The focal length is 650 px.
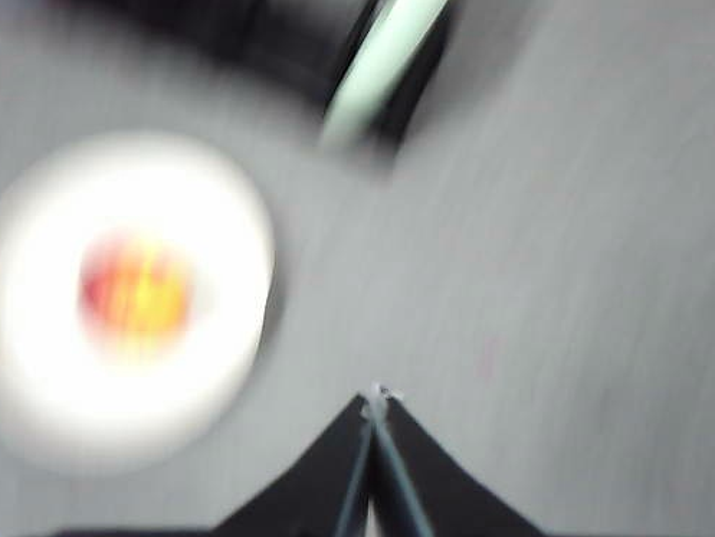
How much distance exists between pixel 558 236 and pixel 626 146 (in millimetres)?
117

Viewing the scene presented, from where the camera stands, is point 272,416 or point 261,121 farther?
point 261,121

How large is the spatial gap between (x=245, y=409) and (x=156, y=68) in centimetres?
30.4

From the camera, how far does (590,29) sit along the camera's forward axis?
2.023 ft

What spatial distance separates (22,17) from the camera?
0.570 meters

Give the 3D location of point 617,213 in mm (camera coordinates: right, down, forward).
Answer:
(215, -45, 531)

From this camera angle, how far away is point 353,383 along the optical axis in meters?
0.459

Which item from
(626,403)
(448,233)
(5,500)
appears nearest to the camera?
(5,500)

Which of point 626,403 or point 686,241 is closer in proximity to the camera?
point 626,403

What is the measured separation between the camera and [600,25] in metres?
0.620

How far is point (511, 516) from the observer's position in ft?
0.249

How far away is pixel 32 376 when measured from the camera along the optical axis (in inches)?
17.46

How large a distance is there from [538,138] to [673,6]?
0.741 ft

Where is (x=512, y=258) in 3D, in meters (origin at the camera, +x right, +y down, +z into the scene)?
(0.123, -0.008, 0.508)

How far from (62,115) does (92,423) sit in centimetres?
25.4

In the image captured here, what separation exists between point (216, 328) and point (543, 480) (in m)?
0.251

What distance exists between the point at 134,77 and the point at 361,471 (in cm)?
53.1

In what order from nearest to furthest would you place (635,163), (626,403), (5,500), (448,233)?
1. (5,500)
2. (626,403)
3. (448,233)
4. (635,163)

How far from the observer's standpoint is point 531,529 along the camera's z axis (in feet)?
0.244

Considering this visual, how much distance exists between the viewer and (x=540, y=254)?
1.677 feet

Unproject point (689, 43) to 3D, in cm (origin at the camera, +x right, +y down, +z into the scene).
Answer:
(31.8, -21.5, 61.7)

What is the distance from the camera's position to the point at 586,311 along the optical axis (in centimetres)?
49.1

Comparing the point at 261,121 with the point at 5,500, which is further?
the point at 261,121
